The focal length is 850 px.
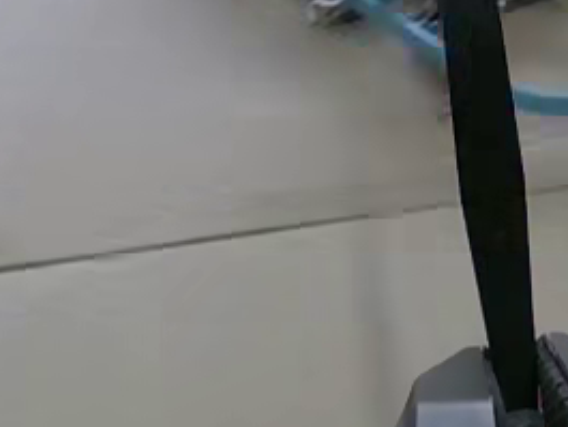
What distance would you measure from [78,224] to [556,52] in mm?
183

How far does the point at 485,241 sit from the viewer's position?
0.096 meters

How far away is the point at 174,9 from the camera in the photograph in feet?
1.359

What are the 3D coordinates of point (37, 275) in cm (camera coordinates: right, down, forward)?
(-7.4, 2.0, 27.6)

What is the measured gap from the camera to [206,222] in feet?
0.918

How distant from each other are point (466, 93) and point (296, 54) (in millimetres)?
261

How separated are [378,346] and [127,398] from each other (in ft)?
0.217

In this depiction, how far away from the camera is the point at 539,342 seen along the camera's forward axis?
92mm

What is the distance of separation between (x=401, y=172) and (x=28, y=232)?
0.123 meters

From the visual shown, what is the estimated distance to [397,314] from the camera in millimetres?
231

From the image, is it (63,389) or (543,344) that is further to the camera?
(63,389)

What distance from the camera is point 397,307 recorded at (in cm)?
23.3

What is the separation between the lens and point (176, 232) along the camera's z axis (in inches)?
10.97

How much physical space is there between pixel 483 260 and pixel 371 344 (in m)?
0.132

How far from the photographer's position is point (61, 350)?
247 mm

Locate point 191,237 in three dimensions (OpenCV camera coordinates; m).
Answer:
(-0.028, 0.008, 0.275)

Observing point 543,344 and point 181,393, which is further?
point 181,393

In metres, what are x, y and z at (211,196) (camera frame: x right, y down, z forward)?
(-0.023, -0.005, 0.291)

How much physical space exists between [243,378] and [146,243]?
0.232 feet

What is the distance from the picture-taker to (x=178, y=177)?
30.3 centimetres
